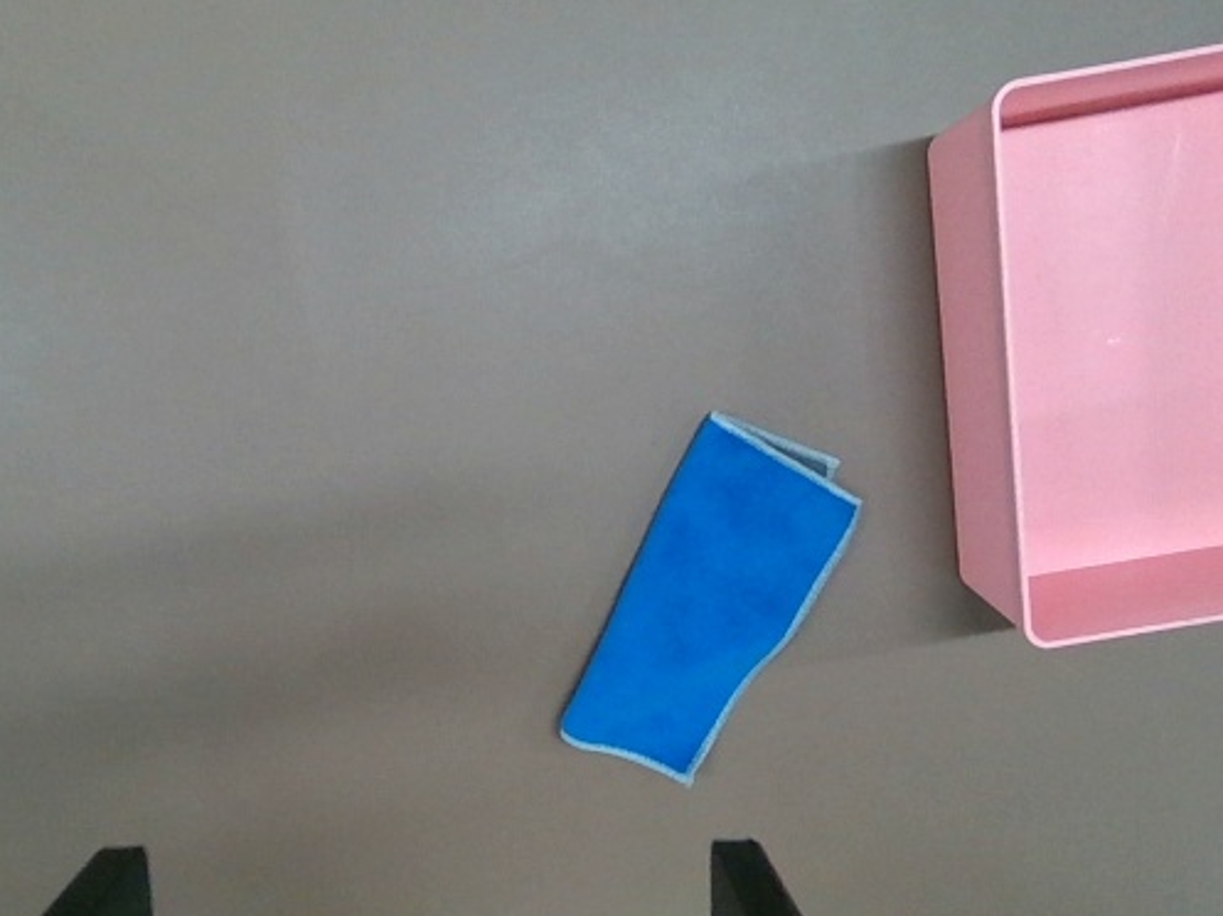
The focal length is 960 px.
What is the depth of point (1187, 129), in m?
0.595
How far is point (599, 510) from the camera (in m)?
0.649
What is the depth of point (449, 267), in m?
0.618
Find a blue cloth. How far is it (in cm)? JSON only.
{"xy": [751, 525], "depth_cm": 64.2}
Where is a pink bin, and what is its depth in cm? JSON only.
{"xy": [1108, 198], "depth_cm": 60.4}
